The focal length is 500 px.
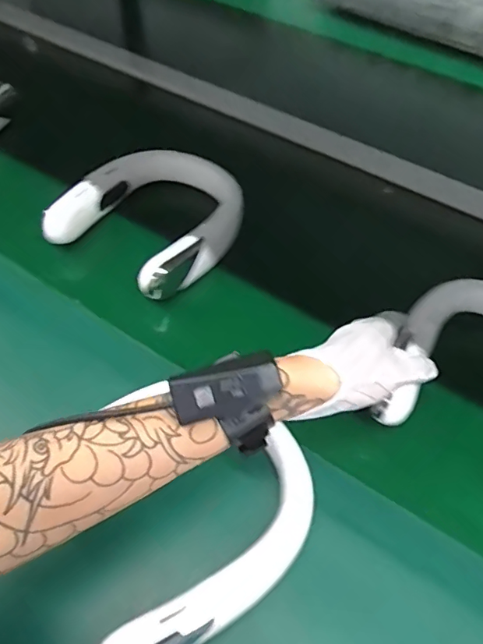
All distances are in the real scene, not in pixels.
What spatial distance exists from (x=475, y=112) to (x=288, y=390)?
0.884 meters

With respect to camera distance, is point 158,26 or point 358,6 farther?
point 158,26

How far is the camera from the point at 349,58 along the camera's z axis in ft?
3.352

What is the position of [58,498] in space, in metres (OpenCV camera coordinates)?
(-0.113, 0.109, 0.311)

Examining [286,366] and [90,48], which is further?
[90,48]

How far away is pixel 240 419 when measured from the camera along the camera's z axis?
0.352 meters

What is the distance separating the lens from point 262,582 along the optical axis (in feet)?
1.216

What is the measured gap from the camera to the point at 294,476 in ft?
1.327

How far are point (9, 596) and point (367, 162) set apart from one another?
2.470ft

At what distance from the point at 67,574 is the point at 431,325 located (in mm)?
399

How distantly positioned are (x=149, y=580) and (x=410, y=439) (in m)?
0.291

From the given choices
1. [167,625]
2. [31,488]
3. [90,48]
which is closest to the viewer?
[31,488]

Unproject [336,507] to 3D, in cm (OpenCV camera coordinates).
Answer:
(8.4, 16.3, 44.3)

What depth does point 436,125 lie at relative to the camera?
1.039m

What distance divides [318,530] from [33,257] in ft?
1.630

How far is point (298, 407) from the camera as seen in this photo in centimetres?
37.8

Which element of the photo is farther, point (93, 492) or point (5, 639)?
point (5, 639)

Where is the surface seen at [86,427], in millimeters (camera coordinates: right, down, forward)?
(-100, 68, 326)

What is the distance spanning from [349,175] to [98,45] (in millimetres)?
714

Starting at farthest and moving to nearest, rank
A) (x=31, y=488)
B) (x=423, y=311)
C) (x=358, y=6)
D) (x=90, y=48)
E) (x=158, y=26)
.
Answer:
1. (x=158, y=26)
2. (x=90, y=48)
3. (x=358, y=6)
4. (x=423, y=311)
5. (x=31, y=488)

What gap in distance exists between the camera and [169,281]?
21.44 inches

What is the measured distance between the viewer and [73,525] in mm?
324

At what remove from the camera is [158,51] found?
57.81 inches
